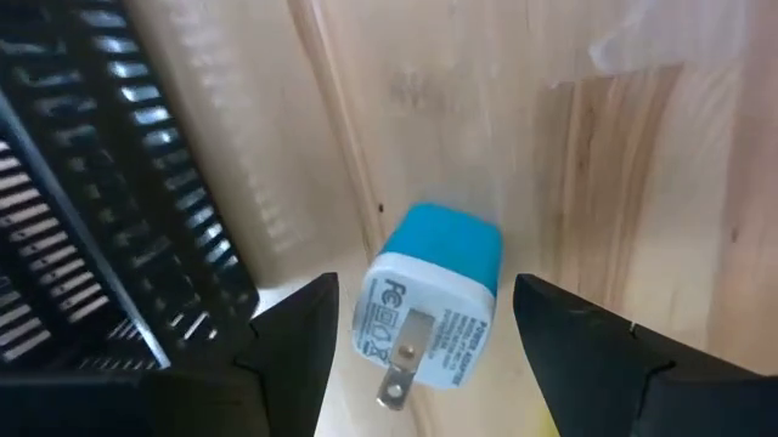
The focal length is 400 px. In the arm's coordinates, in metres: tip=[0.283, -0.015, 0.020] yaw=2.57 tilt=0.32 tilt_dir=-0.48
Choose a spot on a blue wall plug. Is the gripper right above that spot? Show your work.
Blue wall plug: at (433, 308)
Going straight down, the gripper lands at: (428, 290)
Error right in the image ≈ 0.005 m
Error up in the image ≈ 0.005 m, ignoring height (the point only appears below the landing spot because of the viewpoint)
Image right, in the arm's axes = (cos(yaw), sin(yaw)) = (cos(2.57), sin(2.57)) = (-0.841, 0.541)
Image up, in the arm's axes = (-sin(yaw), cos(yaw)) = (-0.541, -0.841)
Move = error right · image right + error up · image up = 0.005 · (-0.841, 0.541) + 0.005 · (-0.541, -0.841) = (-0.007, -0.001) m
New position = tip + move = (0.283, -0.015) + (-0.007, -0.001) = (0.276, -0.016) m
Length of the move = √((-0.007)² + (-0.001)²) = 0.007 m
Lined up (within 0.02 m)? 0.007 < 0.02, so yes
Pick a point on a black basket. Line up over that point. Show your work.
Black basket: at (84, 208)
Going straight down, the gripper lands at: (428, 290)
Error right in the image ≈ -0.077 m
Error up in the image ≈ 0.028 m
Image right, in the arm's axes = (cos(yaw), sin(yaw)) = (cos(2.57), sin(2.57)) = (-0.841, 0.541)
Image up, in the arm's axes = (-sin(yaw), cos(yaw)) = (-0.541, -0.841)
Move = error right · image right + error up · image up = -0.077 · (-0.841, 0.541) + 0.028 · (-0.541, -0.841) = (0.050, -0.065) m
New position = tip + move = (0.283, -0.015) + (0.050, -0.065) = (0.333, -0.080) m
Length of the move = √(0.050² + (-0.065)²) = 0.082 m
Lined up already (within 0.02 m)? 0.082 ≥ 0.02, so no
